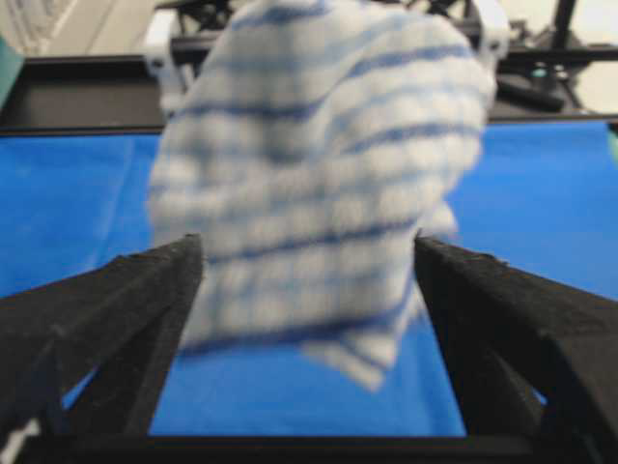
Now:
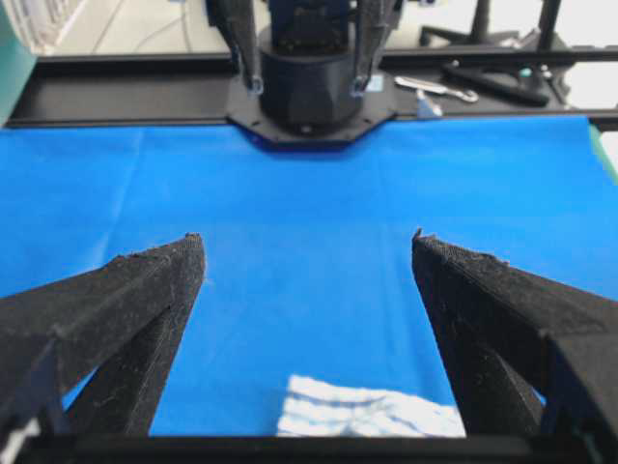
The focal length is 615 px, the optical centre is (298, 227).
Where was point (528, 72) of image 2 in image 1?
[542, 72]
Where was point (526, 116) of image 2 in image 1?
[541, 122]
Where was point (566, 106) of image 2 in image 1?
[583, 111]
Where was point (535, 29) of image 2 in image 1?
[549, 27]
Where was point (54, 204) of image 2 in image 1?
[39, 221]
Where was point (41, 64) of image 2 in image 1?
[28, 66]
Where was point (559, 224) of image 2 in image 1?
[579, 243]
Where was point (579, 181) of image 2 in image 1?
[600, 194]
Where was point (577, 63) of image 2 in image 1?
[594, 63]
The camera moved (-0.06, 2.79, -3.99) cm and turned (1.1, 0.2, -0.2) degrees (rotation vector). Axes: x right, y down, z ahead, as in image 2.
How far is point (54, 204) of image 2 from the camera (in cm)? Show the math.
In image 1: (39, 221)
Lens distortion: small
Without the rotation = (39, 221) rotated by (-1.1, -0.2, 0.2) degrees = (36, 232)
Disparity in y = 232 - 204 = 28 px
Pixels from centre = 232 - 227 = 5 px
Depth = (focal length × move down - pixels from centre × move ahead) / disparity = (615 × 2.79 - 5 × (-3.99)) / 28 = (1715.85 - (-19.95)) / 28 = 1735.8 / 28 = 62.0 cm
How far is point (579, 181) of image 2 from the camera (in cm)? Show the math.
In image 1: (600, 194)
Lens distortion: small
Without the rotation = (600, 194) rotated by (-1.1, -0.2, 0.2) degrees = (597, 207)
Disparity in y = 207 - 181 = 26 px
Pixels from centre = 207 - 227 = -20 px
Depth = (focal length × move down - pixels from centre × move ahead) / disparity = (615 × 2.79 - (-20) × (-3.99)) / 26 = (1715.85 - 79.8) / 26 = 1636.05 / 26 = 62.9 cm
